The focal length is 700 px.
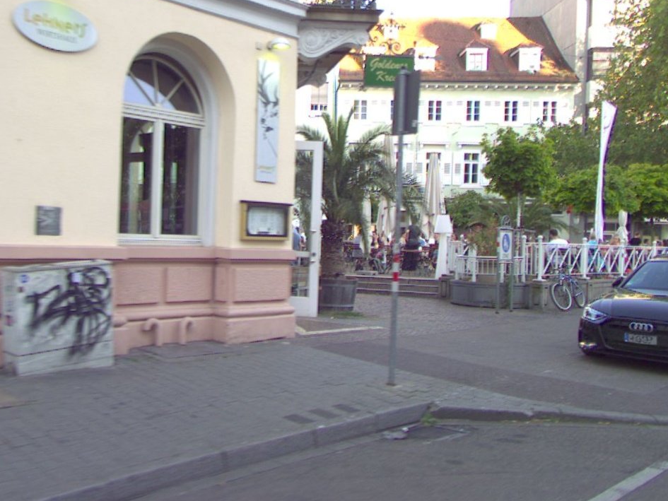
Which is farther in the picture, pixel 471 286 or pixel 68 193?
pixel 471 286

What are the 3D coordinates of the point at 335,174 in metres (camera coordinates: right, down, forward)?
(-0.02, -1.45, 14.10)

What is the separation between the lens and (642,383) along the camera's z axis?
27.7ft

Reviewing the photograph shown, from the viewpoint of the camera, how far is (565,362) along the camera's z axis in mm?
9411

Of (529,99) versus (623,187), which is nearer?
(623,187)

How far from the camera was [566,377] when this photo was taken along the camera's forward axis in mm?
8396

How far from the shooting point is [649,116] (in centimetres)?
3319

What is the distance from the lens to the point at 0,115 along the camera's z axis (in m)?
6.62

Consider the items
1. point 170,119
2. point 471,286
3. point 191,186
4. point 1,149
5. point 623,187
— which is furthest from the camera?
point 623,187

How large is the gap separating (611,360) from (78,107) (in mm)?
7298

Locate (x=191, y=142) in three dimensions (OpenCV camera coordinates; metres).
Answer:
(-1.99, -1.47, 9.69)

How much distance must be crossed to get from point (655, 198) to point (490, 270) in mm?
10420

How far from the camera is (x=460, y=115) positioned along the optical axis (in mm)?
47735

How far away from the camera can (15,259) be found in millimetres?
6774

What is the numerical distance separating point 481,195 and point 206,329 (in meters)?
26.5

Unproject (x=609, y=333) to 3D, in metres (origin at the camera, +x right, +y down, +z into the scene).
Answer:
(3.37, 1.00, 9.68)

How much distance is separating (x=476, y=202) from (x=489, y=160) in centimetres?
1531

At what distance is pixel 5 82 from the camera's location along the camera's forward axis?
6648mm

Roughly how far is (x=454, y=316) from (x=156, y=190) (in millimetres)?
6875

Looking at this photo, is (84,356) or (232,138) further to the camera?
(232,138)

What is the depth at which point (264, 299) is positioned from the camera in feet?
31.9

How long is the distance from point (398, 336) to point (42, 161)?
18.8ft

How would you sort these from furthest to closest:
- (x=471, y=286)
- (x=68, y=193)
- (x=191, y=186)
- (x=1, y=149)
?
(x=471, y=286), (x=191, y=186), (x=68, y=193), (x=1, y=149)
